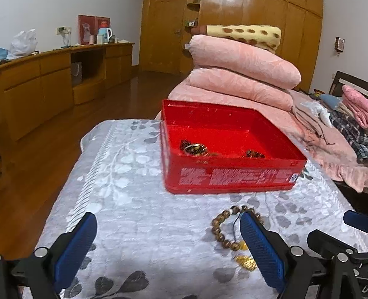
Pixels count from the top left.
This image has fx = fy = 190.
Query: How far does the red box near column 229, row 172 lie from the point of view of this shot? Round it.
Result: 0.25 m
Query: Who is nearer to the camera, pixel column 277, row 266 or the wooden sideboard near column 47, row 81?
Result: pixel column 277, row 266
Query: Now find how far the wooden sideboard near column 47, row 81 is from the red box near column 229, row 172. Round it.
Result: 1.59 m
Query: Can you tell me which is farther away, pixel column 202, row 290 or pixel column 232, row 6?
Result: pixel column 232, row 6
